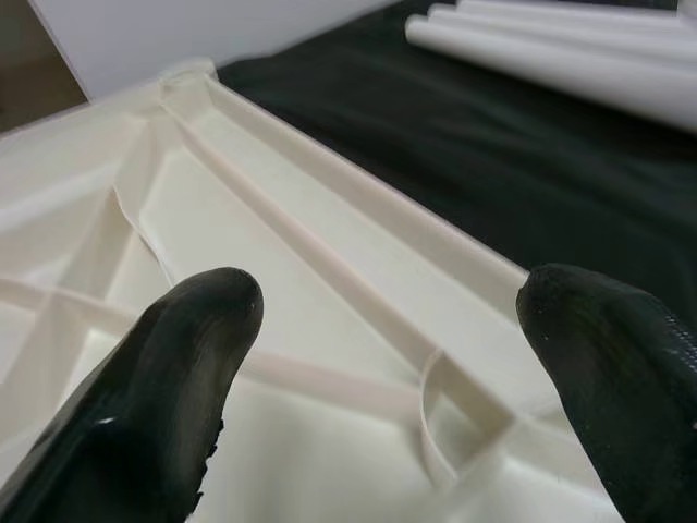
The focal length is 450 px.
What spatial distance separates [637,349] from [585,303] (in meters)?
0.01

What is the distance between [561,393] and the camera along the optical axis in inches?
3.43

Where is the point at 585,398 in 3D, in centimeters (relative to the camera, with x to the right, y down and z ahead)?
(4.1, 2.4, 7.8)

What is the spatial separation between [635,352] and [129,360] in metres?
0.07

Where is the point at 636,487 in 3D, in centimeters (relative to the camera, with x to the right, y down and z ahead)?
(4.3, 3.4, 6.6)

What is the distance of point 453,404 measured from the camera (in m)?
0.17

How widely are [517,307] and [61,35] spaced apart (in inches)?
18.77

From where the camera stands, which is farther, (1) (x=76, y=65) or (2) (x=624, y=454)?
(1) (x=76, y=65)

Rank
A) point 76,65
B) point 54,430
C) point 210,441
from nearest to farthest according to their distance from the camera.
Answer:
1. point 54,430
2. point 210,441
3. point 76,65

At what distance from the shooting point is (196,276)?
0.09 m

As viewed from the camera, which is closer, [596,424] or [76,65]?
[596,424]

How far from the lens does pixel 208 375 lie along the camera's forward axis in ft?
0.24

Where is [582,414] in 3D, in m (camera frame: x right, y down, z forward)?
(0.041, 0.028, 0.080)

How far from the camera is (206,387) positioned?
73mm

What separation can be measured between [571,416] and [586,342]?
0.02 m

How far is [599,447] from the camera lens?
0.07 m

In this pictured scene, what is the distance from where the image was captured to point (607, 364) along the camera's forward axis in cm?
7.0

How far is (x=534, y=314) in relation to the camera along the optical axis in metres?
0.10

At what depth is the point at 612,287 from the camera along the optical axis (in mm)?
77

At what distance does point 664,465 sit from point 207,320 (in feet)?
0.24

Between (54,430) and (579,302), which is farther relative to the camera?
(579,302)

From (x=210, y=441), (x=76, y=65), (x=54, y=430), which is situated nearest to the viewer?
(x=54, y=430)
